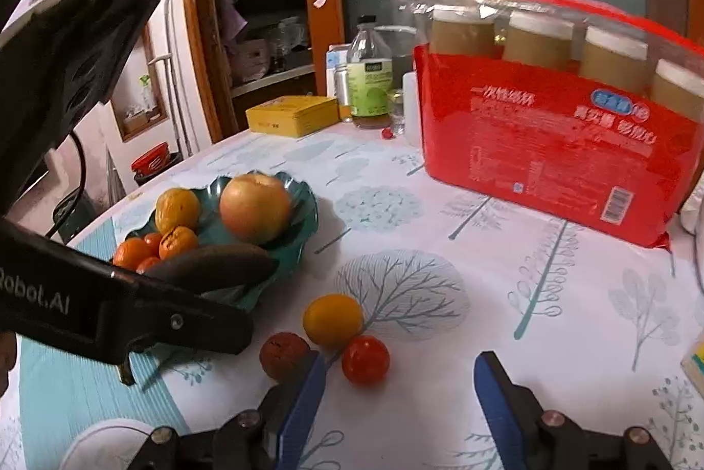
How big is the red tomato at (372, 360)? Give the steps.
Actual span ~ 2.6 cm
Endpoints: (342, 360), (389, 360)
Span in pixels = 389 - 342 = 47 px
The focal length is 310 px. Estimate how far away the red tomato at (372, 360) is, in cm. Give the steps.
Depth = focal length * actual span / span in pixels = 310 * 2.6 / 47 = 17.1 cm
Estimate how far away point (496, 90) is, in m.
0.22
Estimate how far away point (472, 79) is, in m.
0.23
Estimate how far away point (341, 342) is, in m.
0.18
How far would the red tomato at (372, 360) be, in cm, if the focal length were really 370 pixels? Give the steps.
Depth = focal length * actual span / span in pixels = 370 * 2.6 / 47 = 20.5 cm
